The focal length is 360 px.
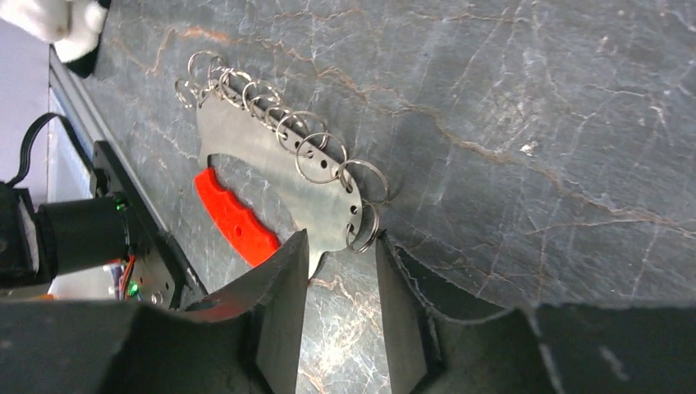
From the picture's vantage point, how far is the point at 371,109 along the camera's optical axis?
0.488 ft

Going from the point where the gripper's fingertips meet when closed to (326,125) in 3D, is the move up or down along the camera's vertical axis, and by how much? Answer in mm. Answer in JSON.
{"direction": "up", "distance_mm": 51}

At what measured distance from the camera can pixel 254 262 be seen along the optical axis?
0.688ft

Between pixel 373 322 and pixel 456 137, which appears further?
pixel 373 322

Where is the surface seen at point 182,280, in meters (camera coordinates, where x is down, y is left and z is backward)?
(0.066, 0.131, -0.283)

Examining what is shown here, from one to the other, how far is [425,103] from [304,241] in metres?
0.068

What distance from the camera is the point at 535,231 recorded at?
4.48 inches

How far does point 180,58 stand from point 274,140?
119 mm

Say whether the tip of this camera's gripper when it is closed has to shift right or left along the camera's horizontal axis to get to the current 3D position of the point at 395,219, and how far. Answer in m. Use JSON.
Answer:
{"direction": "right", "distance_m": 0.022}

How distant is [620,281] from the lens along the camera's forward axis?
10.1 cm

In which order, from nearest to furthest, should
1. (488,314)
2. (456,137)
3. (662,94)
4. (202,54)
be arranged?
(488,314) < (662,94) < (456,137) < (202,54)

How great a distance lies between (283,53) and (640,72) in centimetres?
14.5

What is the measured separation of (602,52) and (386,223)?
0.302ft

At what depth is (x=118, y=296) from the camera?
0.382 metres

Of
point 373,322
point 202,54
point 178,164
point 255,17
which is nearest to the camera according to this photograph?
point 373,322

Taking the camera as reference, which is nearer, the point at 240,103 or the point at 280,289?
the point at 280,289

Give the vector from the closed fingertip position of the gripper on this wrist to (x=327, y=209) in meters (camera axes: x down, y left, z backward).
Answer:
(-0.011, 0.007, -0.022)

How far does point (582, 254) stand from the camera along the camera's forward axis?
10.6 centimetres

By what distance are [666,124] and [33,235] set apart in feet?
1.175

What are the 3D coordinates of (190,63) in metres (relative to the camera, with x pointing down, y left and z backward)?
(-0.091, 0.106, -0.240)

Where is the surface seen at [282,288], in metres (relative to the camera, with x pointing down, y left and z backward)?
(0.022, 0.016, -0.088)

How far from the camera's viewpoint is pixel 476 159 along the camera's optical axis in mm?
123

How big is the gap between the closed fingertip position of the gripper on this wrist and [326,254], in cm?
3.1

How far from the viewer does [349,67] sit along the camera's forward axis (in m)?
0.153

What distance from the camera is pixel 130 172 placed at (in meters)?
0.338

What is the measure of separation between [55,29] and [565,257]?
0.431 meters

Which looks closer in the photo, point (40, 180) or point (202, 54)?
point (202, 54)
